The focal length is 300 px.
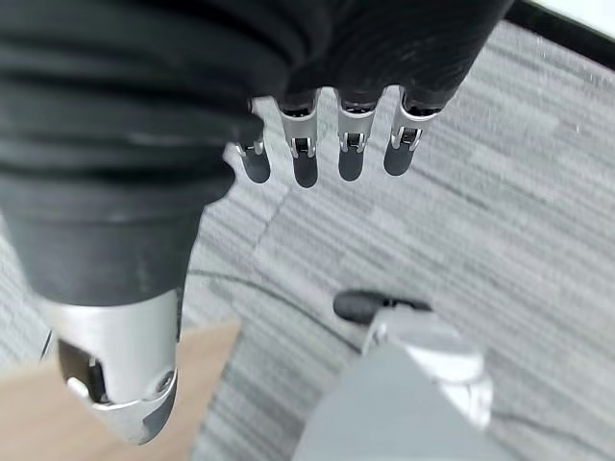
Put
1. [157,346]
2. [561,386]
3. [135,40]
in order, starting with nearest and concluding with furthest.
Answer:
1. [135,40]
2. [157,346]
3. [561,386]

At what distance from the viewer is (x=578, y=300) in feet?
1.74

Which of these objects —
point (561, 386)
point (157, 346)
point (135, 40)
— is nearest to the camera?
point (135, 40)

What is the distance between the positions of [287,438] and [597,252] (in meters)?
0.67

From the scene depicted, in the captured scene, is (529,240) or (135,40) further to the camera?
(529,240)

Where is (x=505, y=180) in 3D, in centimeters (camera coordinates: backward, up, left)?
(-57.0, 12.2, -40.3)

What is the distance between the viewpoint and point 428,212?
589 millimetres

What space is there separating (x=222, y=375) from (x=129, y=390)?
619 millimetres

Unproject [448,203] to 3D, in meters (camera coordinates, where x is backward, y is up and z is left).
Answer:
(-0.584, 0.080, -0.301)

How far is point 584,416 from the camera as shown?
1.658 ft

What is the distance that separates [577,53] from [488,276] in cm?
47.3

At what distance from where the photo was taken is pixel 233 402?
0.63 meters

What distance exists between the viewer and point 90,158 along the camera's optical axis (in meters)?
0.04

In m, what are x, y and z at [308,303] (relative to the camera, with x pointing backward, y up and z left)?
(-0.622, -0.123, -0.034)

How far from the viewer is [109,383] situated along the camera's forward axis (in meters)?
0.07

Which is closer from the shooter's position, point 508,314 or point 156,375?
point 156,375

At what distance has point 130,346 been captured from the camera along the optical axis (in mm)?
69

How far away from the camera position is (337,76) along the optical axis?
2.71 inches

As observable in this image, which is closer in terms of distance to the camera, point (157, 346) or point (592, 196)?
point (157, 346)

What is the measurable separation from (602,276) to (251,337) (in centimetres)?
66.0

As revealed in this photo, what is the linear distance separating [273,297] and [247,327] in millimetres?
83

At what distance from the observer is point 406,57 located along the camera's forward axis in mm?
61

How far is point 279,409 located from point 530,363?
473 millimetres
